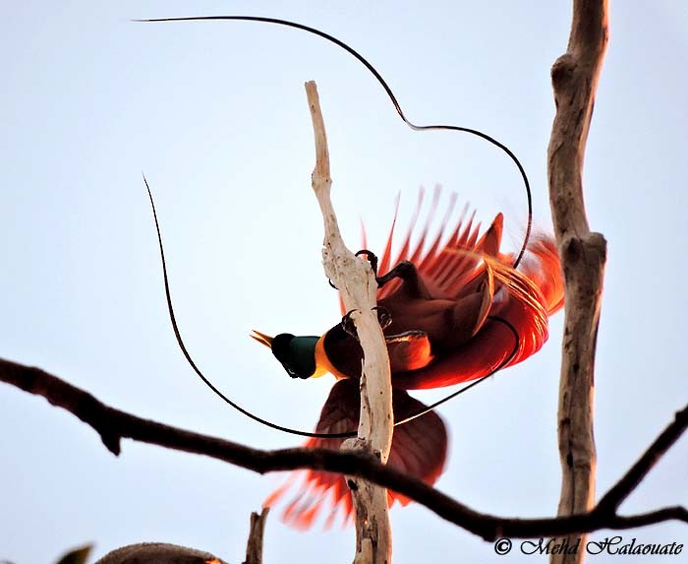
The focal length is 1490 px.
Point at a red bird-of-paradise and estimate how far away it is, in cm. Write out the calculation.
Position in the image: (426, 344)
Edge pixels: (272, 503), (532, 237)
Span in pixels = sqrt((532 - 272)^2 + (503 - 237)^2) = 372 px
True span ≈ 33.0 cm
Distance from the camera = focal length * true span / span in pixels = 1490 * 33.0 / 372 = 132.2 cm
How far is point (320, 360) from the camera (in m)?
1.341
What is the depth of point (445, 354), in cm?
131.5
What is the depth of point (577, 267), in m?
1.021
